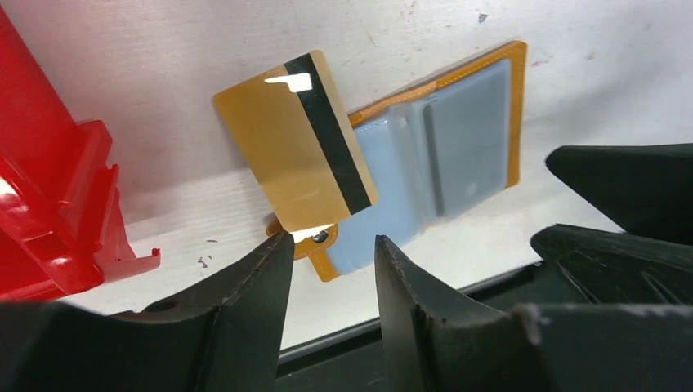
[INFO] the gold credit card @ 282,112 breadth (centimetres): 5.4
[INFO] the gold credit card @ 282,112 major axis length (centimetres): 8.5
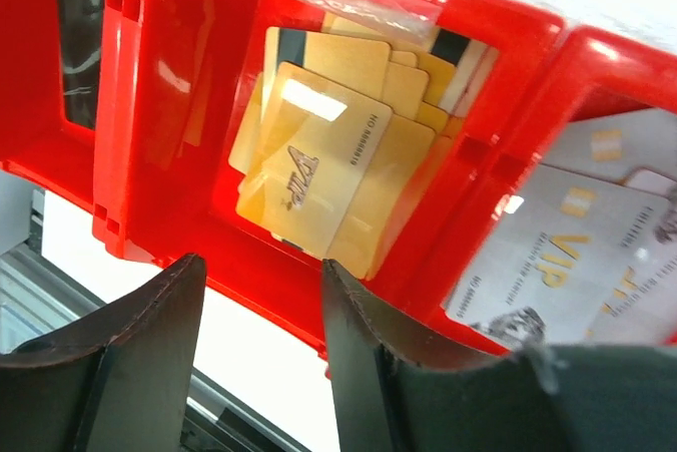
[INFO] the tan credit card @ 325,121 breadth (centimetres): 5.3
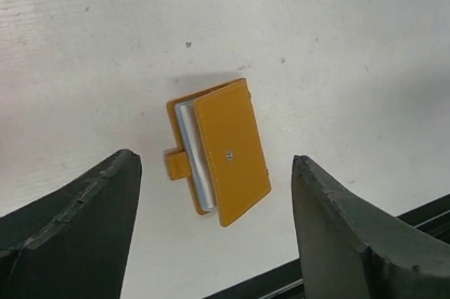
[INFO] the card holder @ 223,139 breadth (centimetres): 8.3
